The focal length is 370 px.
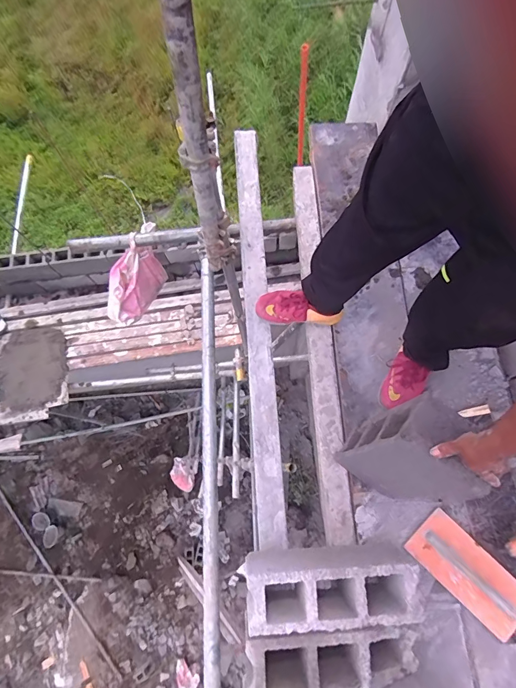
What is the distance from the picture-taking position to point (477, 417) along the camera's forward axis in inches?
46.30

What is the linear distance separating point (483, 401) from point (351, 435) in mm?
452

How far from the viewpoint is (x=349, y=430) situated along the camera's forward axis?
46.12 inches

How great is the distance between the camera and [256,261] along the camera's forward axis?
1310mm

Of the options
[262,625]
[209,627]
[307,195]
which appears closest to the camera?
[262,625]

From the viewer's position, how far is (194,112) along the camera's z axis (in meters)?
0.720

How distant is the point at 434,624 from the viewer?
1022mm

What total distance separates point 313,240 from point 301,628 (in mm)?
1135

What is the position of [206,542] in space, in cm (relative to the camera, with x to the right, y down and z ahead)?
(-16.1, 62.0, 116.4)

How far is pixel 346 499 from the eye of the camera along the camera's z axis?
1.117m

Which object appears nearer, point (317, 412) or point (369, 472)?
point (369, 472)

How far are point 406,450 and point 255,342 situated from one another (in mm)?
588

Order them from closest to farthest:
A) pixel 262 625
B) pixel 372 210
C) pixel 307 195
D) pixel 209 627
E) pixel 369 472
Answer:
pixel 372 210
pixel 262 625
pixel 369 472
pixel 209 627
pixel 307 195

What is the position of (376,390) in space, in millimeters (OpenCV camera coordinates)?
(394, 154, 1240)

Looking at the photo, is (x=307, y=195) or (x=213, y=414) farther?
(x=307, y=195)

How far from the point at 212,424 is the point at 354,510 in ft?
1.712

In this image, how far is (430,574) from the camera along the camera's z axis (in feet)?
3.584

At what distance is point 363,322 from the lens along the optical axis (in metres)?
1.283

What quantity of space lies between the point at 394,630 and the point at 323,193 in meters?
1.362

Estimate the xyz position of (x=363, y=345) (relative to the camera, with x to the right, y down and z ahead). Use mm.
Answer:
(360, 6, 1268)

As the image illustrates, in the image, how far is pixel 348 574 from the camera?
2.876ft

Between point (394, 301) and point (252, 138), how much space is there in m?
0.874
